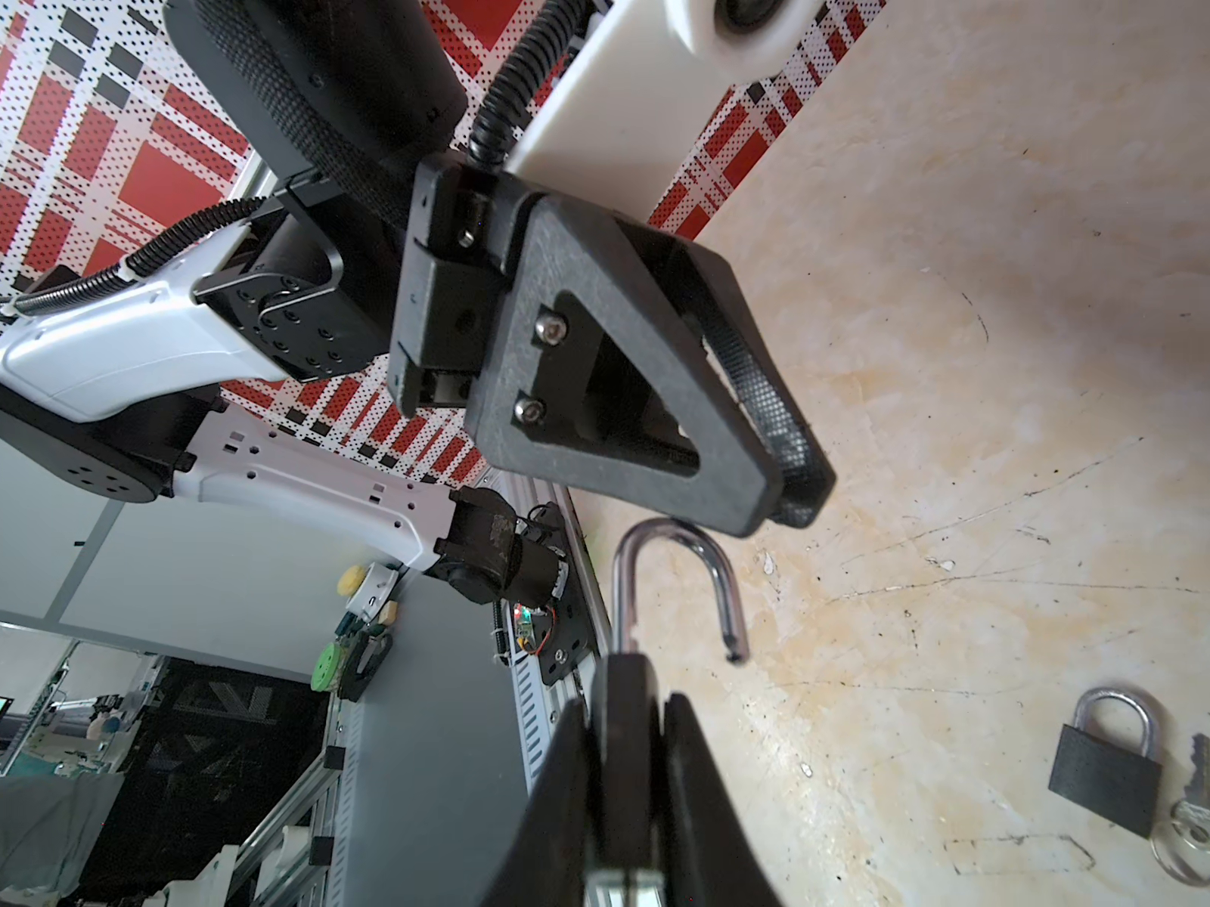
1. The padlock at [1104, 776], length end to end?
About 5.1 cm, I think.
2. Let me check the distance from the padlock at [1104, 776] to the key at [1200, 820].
They're about 2.9 cm apart.
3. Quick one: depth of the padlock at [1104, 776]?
About 21.6 cm from the camera.
